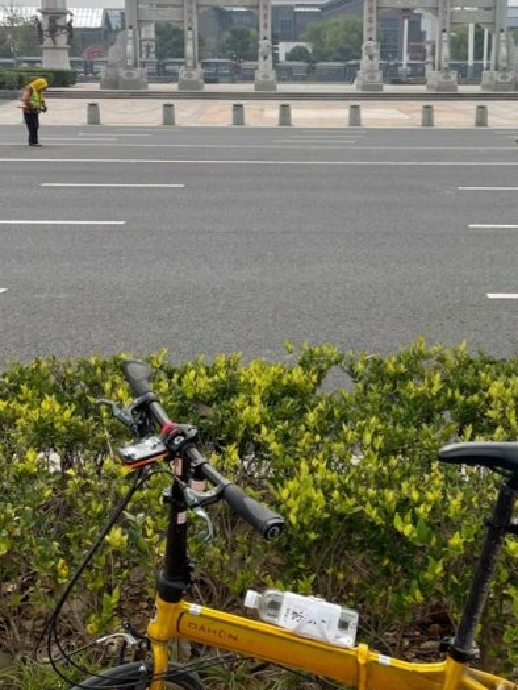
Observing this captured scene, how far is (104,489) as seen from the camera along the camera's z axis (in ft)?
9.80

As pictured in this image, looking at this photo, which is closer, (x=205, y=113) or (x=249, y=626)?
(x=249, y=626)

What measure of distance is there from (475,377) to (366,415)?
54 centimetres

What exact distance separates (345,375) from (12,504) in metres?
3.25

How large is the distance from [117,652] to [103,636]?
11 centimetres

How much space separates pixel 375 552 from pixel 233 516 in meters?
0.45

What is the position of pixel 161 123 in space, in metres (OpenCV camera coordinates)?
(-3.05, -6.90, 29.43)

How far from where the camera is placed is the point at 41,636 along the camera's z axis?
3.00 metres

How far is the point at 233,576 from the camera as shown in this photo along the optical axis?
2841 mm

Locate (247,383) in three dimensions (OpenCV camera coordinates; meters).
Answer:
(-0.04, 0.14, 3.55)

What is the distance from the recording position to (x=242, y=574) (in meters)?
2.73

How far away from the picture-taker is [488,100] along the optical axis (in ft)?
147

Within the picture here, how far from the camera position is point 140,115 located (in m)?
33.9

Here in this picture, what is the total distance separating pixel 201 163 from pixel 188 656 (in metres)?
15.1

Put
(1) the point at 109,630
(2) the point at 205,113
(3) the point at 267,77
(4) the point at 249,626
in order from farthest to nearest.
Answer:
(3) the point at 267,77 > (2) the point at 205,113 > (1) the point at 109,630 > (4) the point at 249,626

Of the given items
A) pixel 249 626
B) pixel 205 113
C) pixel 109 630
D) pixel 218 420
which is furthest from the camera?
pixel 205 113

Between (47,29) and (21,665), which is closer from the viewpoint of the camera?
(21,665)

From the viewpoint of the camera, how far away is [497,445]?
2.06 metres

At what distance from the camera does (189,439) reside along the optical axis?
201 centimetres

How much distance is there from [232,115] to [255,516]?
3211 cm

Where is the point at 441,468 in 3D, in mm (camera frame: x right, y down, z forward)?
(581, 386, 3061)

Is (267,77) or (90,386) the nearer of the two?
(90,386)

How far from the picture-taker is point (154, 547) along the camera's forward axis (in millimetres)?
2769
